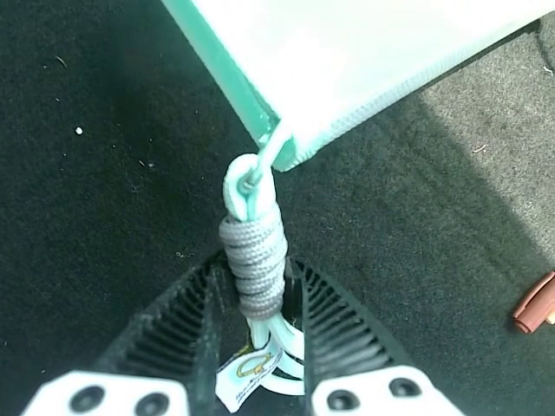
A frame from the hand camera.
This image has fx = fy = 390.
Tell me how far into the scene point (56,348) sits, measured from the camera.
I'd say 0.203 metres.
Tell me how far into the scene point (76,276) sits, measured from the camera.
I'd say 0.204 metres.
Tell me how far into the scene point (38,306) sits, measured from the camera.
I'd say 0.202 metres.
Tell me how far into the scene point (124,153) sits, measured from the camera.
I'd say 0.208 metres.
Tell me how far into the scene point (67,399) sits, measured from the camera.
I'd say 0.071 metres.
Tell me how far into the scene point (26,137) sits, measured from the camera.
I'd say 0.200 metres.
